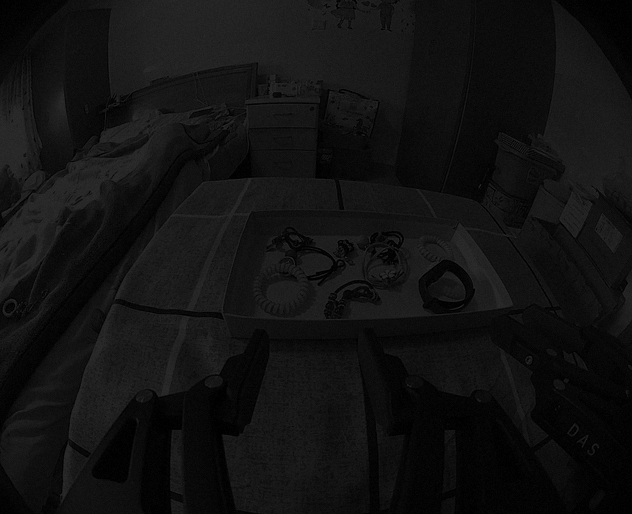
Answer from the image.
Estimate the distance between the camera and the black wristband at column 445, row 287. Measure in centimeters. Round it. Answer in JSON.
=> {"result_cm": 23}
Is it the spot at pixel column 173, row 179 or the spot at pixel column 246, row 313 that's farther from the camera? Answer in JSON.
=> {"result": "spot at pixel column 173, row 179"}
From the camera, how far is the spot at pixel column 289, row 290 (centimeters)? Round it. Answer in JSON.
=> {"result_cm": 23}
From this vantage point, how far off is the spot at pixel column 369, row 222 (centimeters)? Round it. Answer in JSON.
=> {"result_cm": 29}
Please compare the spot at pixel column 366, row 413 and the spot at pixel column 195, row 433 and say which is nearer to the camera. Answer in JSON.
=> {"result": "spot at pixel column 195, row 433"}
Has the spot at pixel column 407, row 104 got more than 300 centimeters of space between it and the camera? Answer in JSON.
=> {"result": false}
